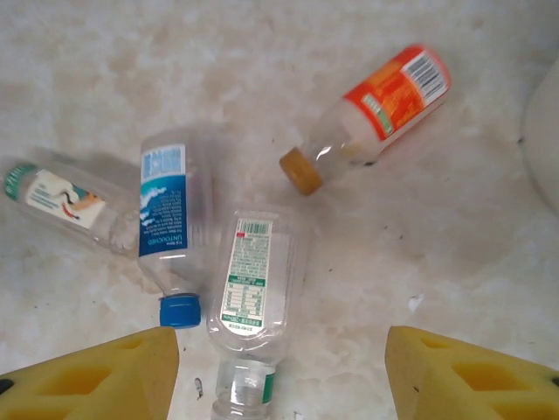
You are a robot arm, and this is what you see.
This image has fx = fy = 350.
If the frame were rotated by two half-turns, where would the white-labelled bottle located at column 253, row 297 sit relative to the blue-capped bottle located at column 166, row 227, left or right?
Answer:
right
Which side of the orange-labelled bottle located at column 376, row 109 needs a block so the blue-capped bottle located at column 166, row 227 can't slide sideways into it, right or left, from the camera's view?
Answer:
left
In a Ken Burns effect going from the orange-labelled bottle located at column 376, row 109 to the white-labelled bottle located at column 253, row 297, does the view drift right or left?
Answer:
left
